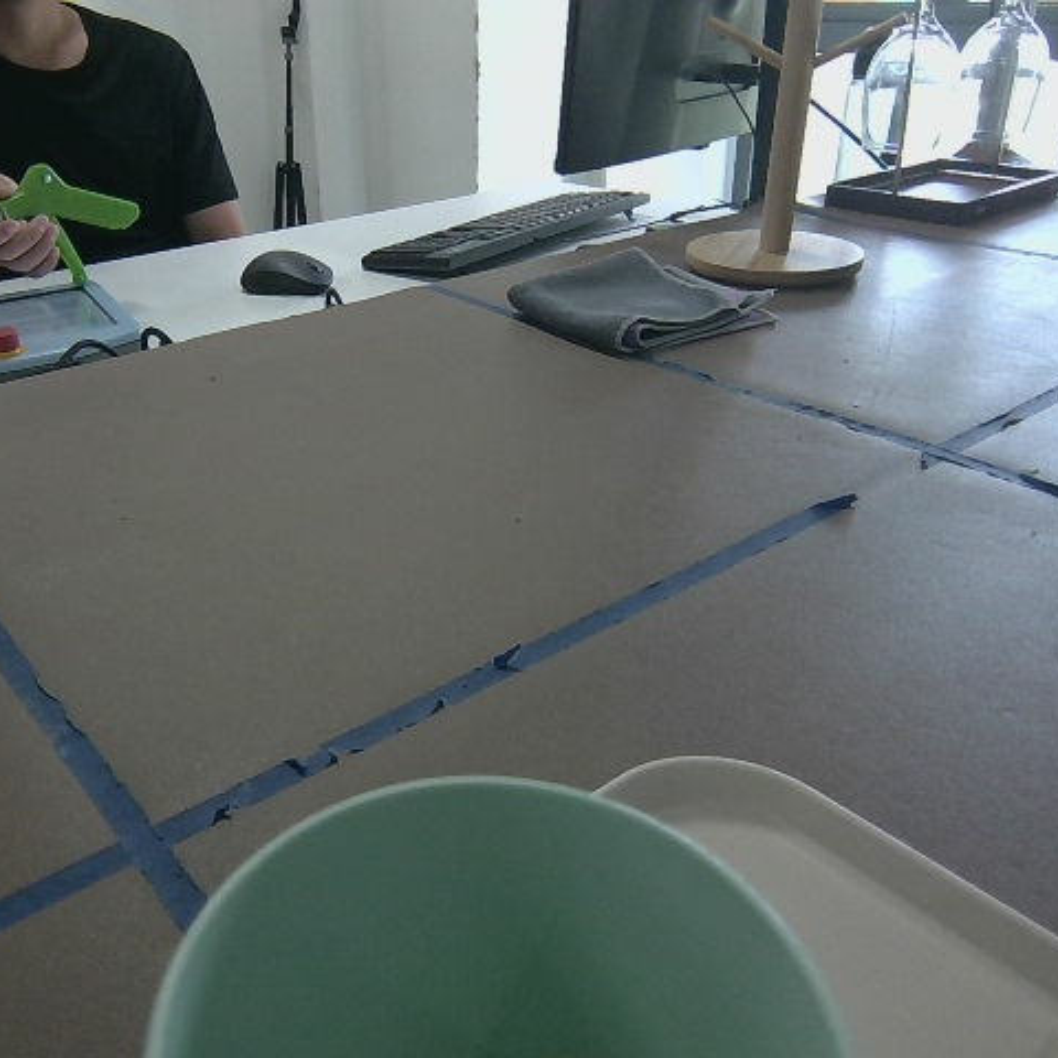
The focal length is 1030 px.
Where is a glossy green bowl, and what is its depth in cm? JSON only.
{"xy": [583, 948], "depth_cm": 17.8}
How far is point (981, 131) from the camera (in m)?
1.050
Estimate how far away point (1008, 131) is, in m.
1.058
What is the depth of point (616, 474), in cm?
47.0
